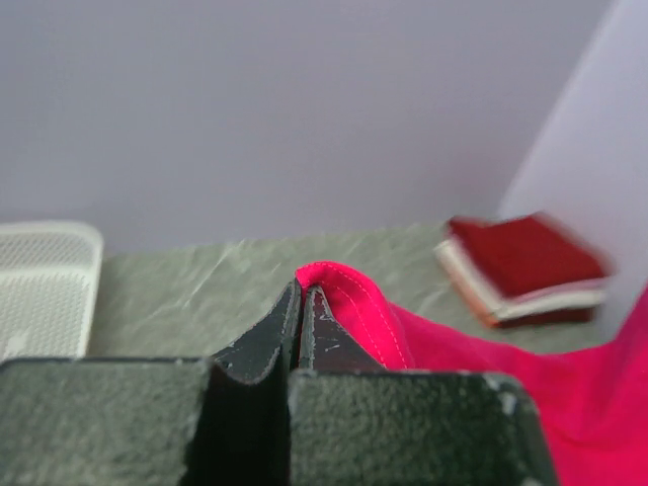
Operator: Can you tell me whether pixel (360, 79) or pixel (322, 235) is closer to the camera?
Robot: Going with pixel (360, 79).
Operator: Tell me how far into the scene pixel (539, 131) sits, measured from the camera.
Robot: I'd estimate 905 mm.
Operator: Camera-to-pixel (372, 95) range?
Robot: Pixel (372, 95) sits about 714 mm away.
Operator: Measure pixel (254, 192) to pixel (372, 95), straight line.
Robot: Roughly 286 mm.
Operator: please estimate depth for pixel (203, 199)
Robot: It's roughly 754 mm from the lens.
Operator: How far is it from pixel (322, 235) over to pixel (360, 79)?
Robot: About 342 mm.
